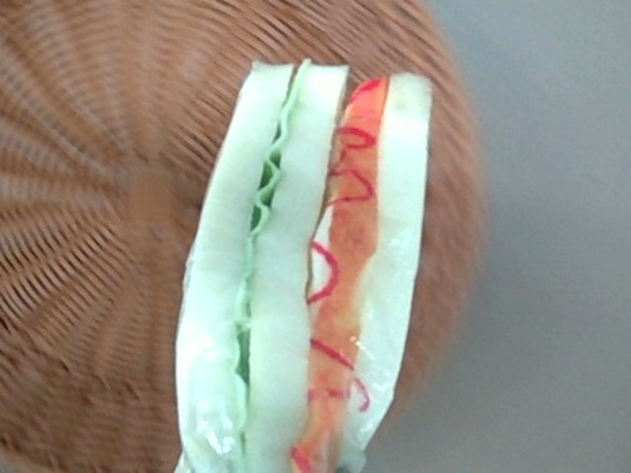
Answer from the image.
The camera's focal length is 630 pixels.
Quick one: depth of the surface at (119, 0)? Around 291 millimeters.
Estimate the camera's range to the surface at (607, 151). Around 312 millimeters.
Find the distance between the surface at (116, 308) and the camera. Around 331 millimeters.
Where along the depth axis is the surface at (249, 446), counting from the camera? Around 118 millimeters.
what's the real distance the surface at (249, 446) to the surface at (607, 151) Around 263 millimeters.
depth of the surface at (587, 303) Around 332 millimeters.
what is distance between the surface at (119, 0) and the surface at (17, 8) Around 46 millimeters.
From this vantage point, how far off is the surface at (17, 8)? Around 289 millimeters.
